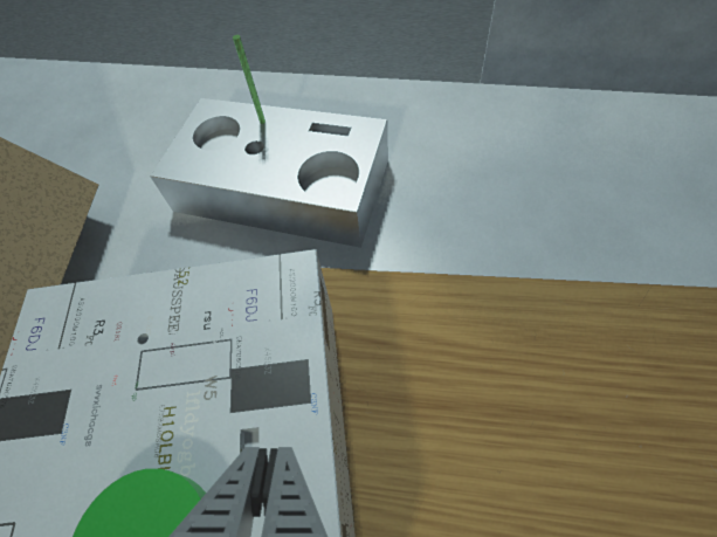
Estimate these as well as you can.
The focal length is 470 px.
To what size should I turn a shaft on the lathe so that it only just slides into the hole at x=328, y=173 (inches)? 1.6 in
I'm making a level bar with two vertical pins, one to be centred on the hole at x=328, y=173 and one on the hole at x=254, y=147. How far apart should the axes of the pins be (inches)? 2.4 in
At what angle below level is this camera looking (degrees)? 60°
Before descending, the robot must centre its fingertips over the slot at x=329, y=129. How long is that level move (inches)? 9.0 in
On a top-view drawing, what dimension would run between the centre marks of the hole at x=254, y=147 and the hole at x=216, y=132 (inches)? 1.4 in
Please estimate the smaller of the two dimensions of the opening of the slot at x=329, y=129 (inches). 0.4 in
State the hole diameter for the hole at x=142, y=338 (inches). 0.2 in
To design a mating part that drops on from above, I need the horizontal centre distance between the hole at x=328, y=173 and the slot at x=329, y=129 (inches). 1.7 in
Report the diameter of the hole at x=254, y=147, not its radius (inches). 0.6 in
